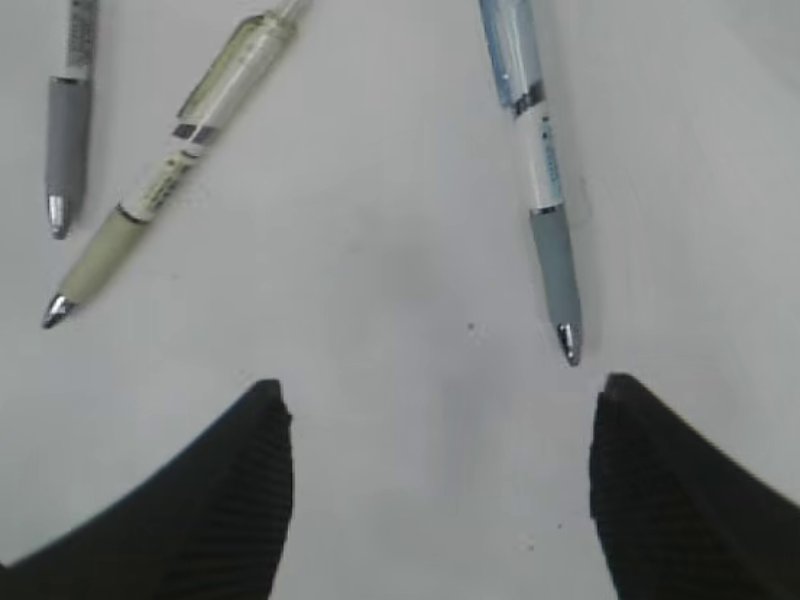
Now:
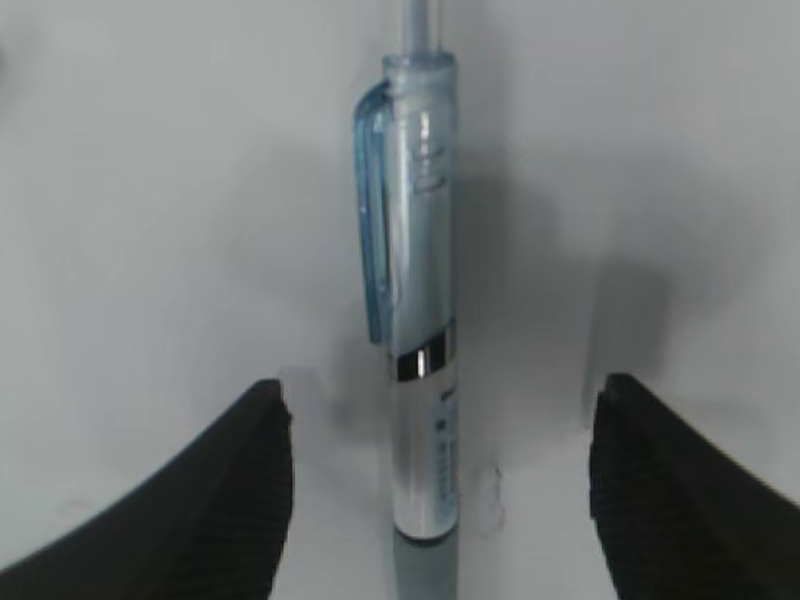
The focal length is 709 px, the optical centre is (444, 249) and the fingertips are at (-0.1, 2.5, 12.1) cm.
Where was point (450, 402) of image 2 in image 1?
[549, 122]
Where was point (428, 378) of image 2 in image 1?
[533, 109]
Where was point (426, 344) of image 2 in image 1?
[528, 90]
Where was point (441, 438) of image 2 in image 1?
[546, 144]
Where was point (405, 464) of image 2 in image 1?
[527, 167]
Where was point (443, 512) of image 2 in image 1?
[553, 191]
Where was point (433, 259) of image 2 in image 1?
[523, 39]
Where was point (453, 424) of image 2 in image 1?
[552, 136]
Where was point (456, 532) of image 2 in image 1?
[564, 207]
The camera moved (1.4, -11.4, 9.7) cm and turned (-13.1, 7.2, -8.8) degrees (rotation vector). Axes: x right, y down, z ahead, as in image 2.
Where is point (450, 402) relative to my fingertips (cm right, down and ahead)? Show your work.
In image 1: (549, 122)
Lens distortion: small
With the camera's turn undone = (549, 122) rotated by (13.1, -7.2, 8.8) degrees = (495, -40)
Parallax in y = -40 - 402 = -442 px
Pixels from centre = -40 - 249 = -289 px
Depth = (focal length × move down - pixels from centre × move ahead) / parallax = (709 × (-11.4) - (-289) × 9.7) / (-442) = (-8082.6 - (-2803.3)) / (-442) = -5279.3 / (-442) = 11.9 cm
Right of the camera = (x - centre x) × depth / focal length = (450 - 444) × 11.9 / 709 = 0.1 cm
Down from the camera = (y - centre y) × depth / focal length = (402 - 249) × 11.9 / 709 = 2.6 cm
From the fingertips = (right, down, depth) - fingertips = (0.1, 2.6, 11.9) - (-0.1, 2.5, 12.1) = (0.2, 0.1, -0.2) cm
Would the fingertips close on that exact spot? yes
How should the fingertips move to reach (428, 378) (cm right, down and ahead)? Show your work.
In image 1: (533, 109)
Lens distortion: small
With the camera's turn undone = (533, 109) rotated by (13.1, -7.2, 8.8) degrees = (481, -58)
Parallax in y = -58 - 378 = -436 px
Pixels from centre = -58 - 249 = -307 px
Depth = (focal length × move down - pixels from centre × move ahead) / parallax = (709 × (-11.4) - (-307) × 9.7) / (-436) = (-8082.6 - (-2977.9)) / (-436) = -5104.7 / (-436) = 11.7 cm
Right of the camera = (x - centre x) × depth / focal length = (428 - 444) × 11.7 / 709 = -0.3 cm
Down from the camera = (y - centre y) × depth / focal length = (378 - 249) × 11.7 / 709 = 2.1 cm
From the fingertips = (right, down, depth) - fingertips = (-0.3, 2.1, 11.7) - (-0.1, 2.5, 12.1) = (-0.2, -0.4, -0.4) cm
Would the fingertips close on that exact spot? yes
